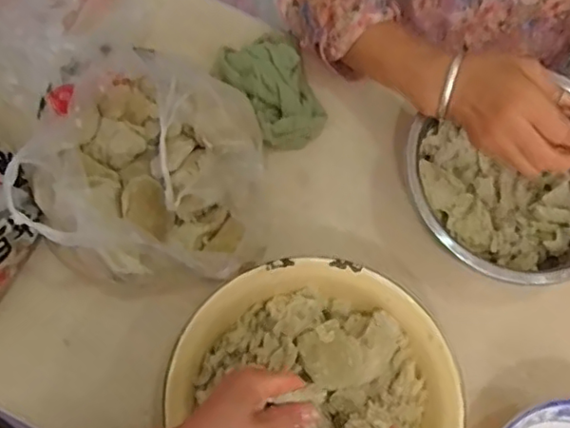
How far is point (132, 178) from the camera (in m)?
0.516
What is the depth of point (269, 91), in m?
0.659
